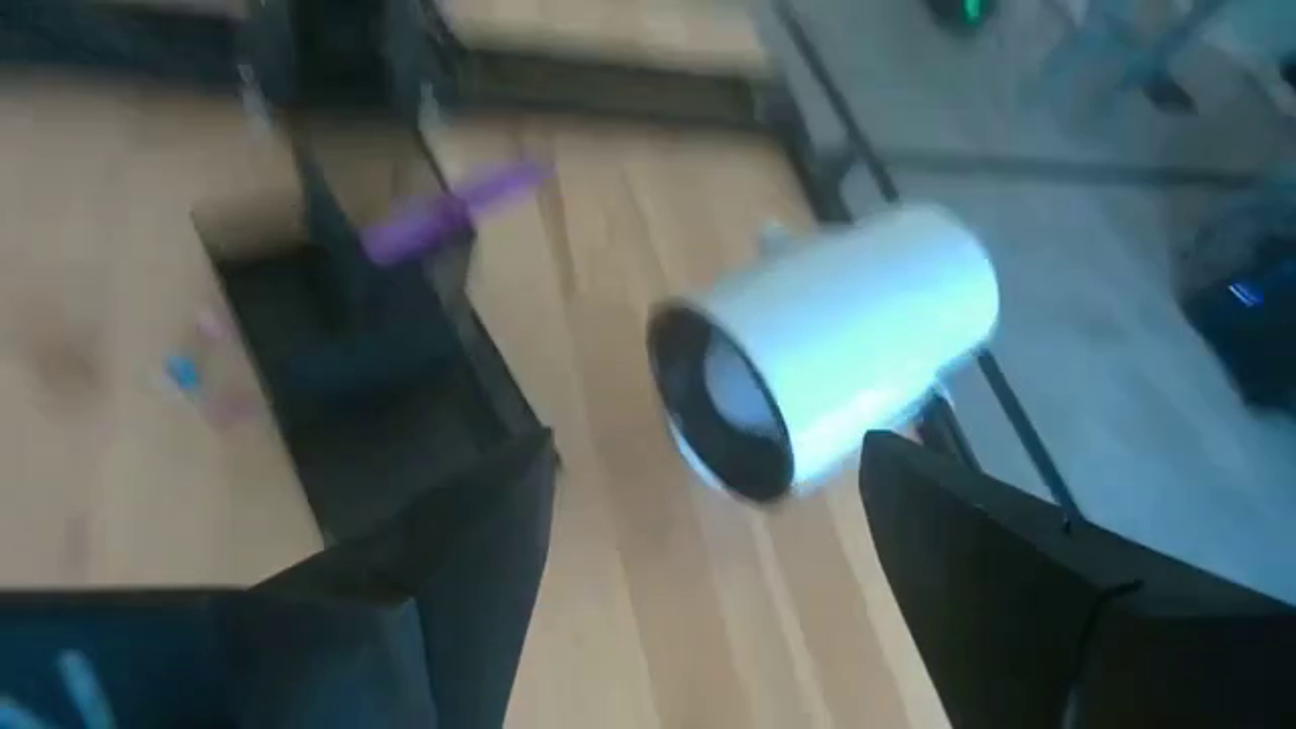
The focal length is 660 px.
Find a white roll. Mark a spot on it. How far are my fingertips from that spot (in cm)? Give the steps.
Where the fingertips would meet: pixel (708, 471), depth ≈ 10.9 cm
White roll: pixel (831, 345), depth ≈ 27.5 cm
Forward = object depth − fingertip depth = 27.5 − 10.9 = 16.6 cm
Right of the fingertips ≈ 6.8 cm
Down from the fingertips ≈ -2.5 cm
Straight-line distance = √(forward² + right² + down²) = √(16.6² + 6.8² + (-2.5)²) = 18.1 cm
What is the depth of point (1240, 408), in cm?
208.0
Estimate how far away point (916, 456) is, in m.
0.092
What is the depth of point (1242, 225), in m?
2.294
